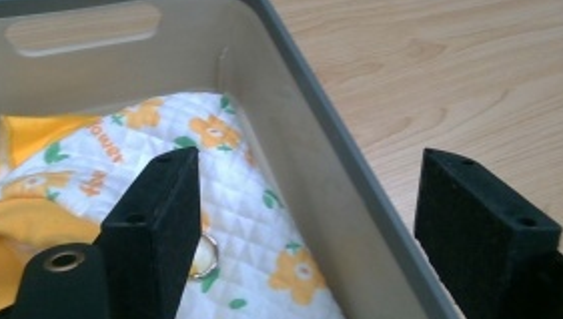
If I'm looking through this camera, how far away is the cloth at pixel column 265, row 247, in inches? 8.5 inches from the camera.
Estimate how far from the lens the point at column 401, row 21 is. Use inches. Roughly 15.4 inches from the viewpoint.
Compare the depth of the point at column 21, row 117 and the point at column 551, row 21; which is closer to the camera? The point at column 21, row 117 is in front.
